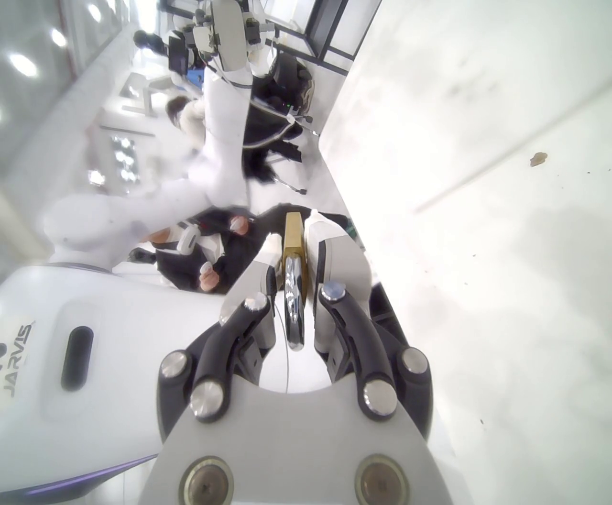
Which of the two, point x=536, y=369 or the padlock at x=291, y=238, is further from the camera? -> point x=536, y=369
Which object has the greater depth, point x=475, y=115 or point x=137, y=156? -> point x=137, y=156
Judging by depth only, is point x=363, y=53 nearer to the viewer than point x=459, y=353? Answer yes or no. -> no
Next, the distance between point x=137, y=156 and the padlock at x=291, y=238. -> around 554.6cm
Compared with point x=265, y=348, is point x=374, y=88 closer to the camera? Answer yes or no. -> no
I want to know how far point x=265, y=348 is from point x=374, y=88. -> around 48.1cm
